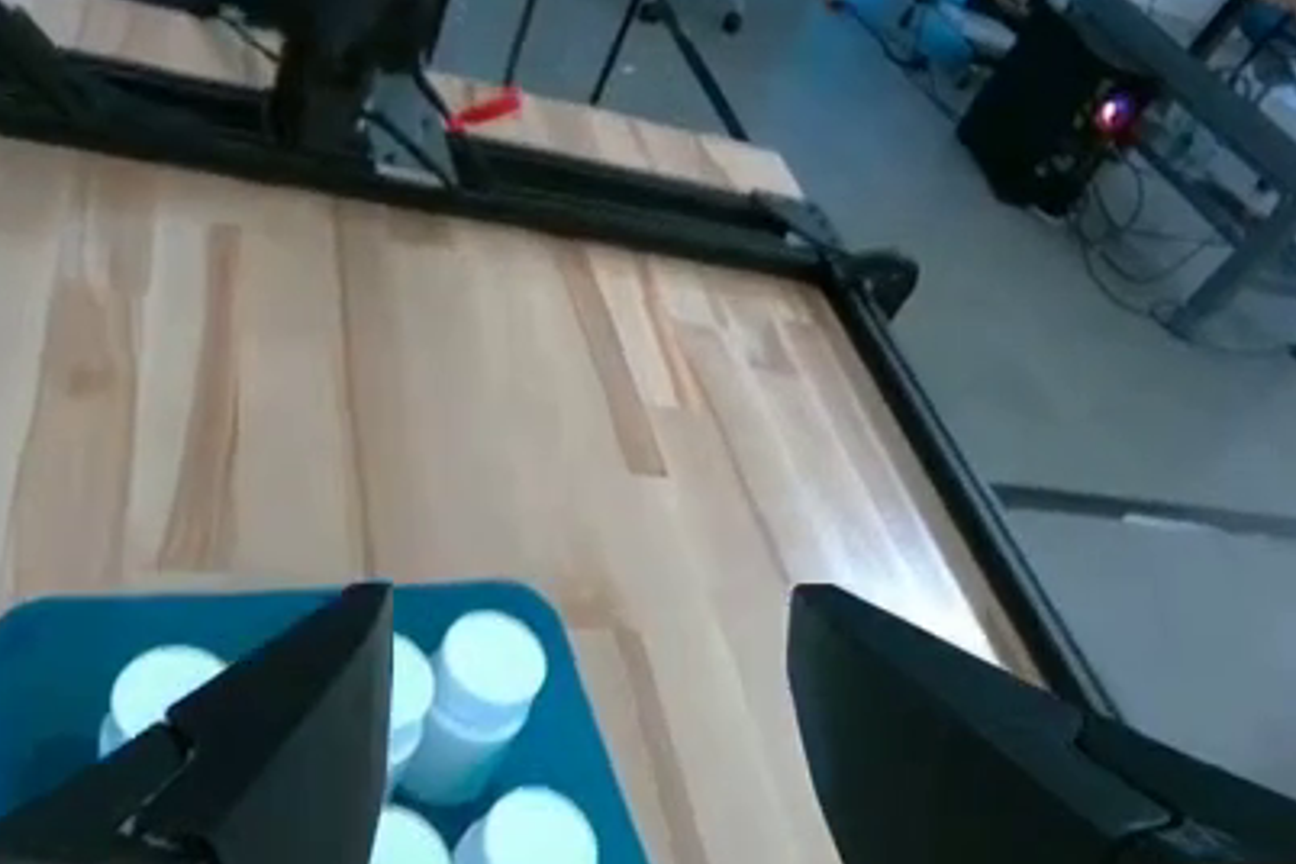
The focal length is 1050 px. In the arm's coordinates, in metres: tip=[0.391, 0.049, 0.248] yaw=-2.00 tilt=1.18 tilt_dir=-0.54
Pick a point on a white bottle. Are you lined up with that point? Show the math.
White bottle: pixel (491, 659)
Spot straight below the gripper: below the image
Error right in the image: about 0.033 m
Error up in the image: about 0.136 m
Image right, in the arm's axes = (cos(yaw), sin(yaw)) = (cos(-2.00), sin(-2.00)) = (-0.416, -0.909)
Image up, in the arm's axes = (-sin(yaw), cos(yaw)) = (0.909, -0.416)
Move = error right * image right + error up * image up = 0.033 * (-0.416, -0.909) + 0.136 * (0.909, -0.416) = (0.110, -0.087) m
Goal = tip + move = (0.391, 0.049) + (0.110, -0.087) = (0.501, -0.038) m
Distance to move = sqrt(0.110^2 + (-0.087)^2) = 0.140 m
Lined up (within 0.02 m)? 0.140 >= 0.02, so no
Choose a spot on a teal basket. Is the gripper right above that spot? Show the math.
Teal basket: pixel (66, 639)
Spot straight below the gripper: below the image
Error right in the image: about -0.098 m
Error up in the image: about 0.127 m
Image right, in the arm's axes = (cos(yaw), sin(yaw)) = (cos(-2.00), sin(-2.00)) = (-0.416, -0.909)
Image up, in the arm's axes = (-sin(yaw), cos(yaw)) = (0.909, -0.416)
Move = error right * image right + error up * image up = -0.098 * (-0.416, -0.909) + 0.127 * (0.909, -0.416) = (0.156, 0.036) m
Goal = tip + move = (0.391, 0.049) + (0.156, 0.036) = (0.547, 0.085) m
Distance to move = sqrt(0.156^2 + 0.036^2) = 0.160 m
Lined up (within 0.02 m)? 0.160 >= 0.02, so no
